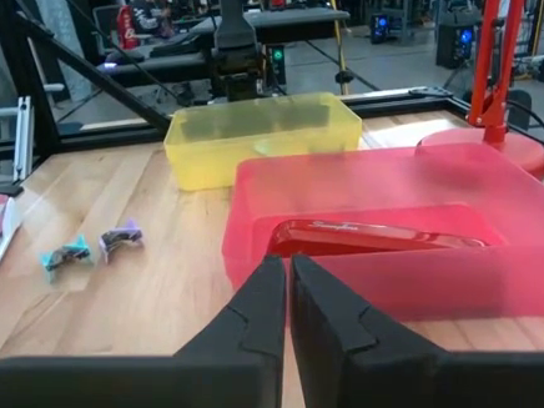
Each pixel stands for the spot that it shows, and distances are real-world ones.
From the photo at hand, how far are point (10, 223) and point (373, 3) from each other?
6179 mm

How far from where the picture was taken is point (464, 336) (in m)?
0.29

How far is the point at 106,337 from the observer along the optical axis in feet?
1.02

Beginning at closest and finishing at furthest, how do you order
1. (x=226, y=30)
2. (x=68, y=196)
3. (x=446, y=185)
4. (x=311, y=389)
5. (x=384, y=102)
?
(x=311, y=389), (x=446, y=185), (x=68, y=196), (x=226, y=30), (x=384, y=102)

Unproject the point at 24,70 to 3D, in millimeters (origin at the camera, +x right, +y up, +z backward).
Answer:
(-413, 223, -645)

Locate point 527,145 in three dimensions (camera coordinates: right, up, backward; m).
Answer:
(0.308, 0.071, -0.502)

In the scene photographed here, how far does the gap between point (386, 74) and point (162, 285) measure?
15.735 feet

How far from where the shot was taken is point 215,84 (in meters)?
0.76

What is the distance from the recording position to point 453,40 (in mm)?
4703

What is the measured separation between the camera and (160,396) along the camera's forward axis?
1.35 inches

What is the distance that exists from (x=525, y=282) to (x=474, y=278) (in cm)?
3.5

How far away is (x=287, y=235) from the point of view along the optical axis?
0.32 metres

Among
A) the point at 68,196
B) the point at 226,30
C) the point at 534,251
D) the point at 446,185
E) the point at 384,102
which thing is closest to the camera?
the point at 534,251

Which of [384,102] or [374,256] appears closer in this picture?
[374,256]

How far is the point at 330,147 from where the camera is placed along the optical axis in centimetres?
51.8

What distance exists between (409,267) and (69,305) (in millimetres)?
285

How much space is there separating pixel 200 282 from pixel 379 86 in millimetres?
4232

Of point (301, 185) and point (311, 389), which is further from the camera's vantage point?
point (301, 185)

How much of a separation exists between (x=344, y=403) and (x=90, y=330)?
0.31 meters

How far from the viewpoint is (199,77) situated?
46.70 inches

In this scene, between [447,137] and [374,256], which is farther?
[447,137]

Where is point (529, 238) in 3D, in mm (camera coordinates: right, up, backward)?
(209, -28, -339)

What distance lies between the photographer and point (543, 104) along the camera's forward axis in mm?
3389
